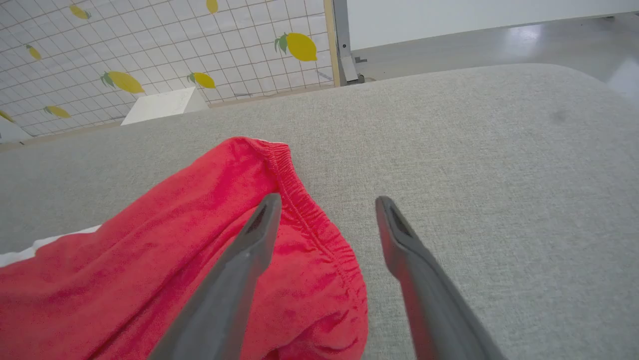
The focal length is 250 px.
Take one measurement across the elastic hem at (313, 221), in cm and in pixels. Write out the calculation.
Physical size ≈ 14.9 cm
Edge pixels: (263, 140), (367, 308)
Size in pixels = √((367 − 263)² + (308 − 140)²) = 198 px
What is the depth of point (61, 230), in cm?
22.9
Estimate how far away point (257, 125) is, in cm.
28.5
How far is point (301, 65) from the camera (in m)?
0.770
